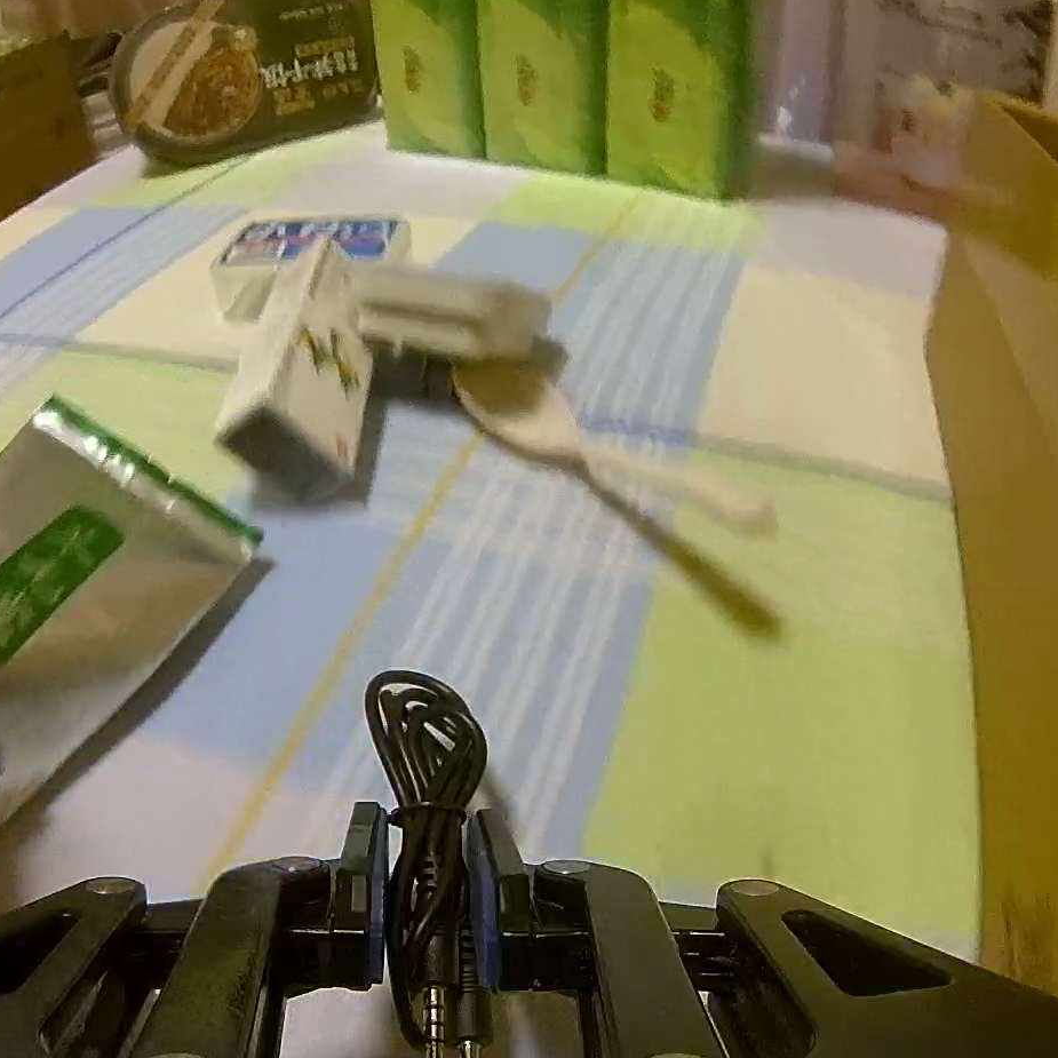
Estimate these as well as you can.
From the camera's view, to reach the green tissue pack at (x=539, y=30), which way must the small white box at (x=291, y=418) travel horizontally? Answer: Right.
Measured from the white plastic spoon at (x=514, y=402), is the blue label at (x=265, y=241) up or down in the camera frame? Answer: Up.
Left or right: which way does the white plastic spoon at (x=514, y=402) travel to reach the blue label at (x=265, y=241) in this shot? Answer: Left.
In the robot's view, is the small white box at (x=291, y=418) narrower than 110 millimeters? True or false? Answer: True.
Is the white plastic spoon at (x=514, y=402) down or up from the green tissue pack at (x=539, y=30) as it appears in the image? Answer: Down.
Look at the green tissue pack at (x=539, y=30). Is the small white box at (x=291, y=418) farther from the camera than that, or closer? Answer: Closer.
